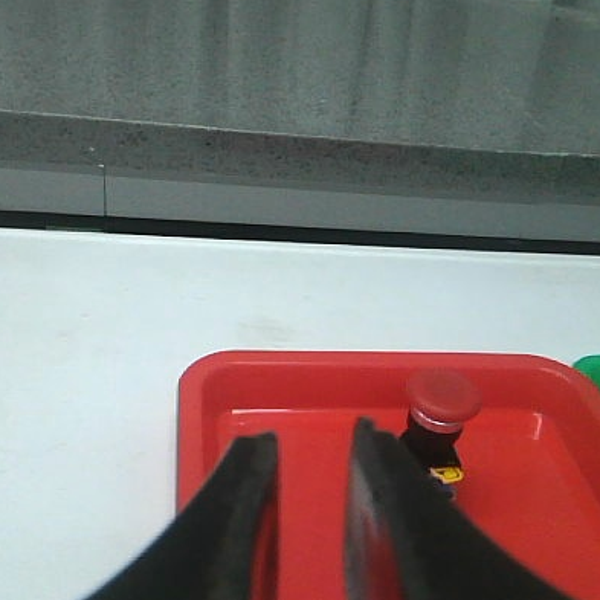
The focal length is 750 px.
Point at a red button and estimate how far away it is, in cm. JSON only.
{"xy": [445, 399], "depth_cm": 37.7}
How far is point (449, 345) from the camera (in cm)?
55.7
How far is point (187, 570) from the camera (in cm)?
7.7
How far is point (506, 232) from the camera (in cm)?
67.8
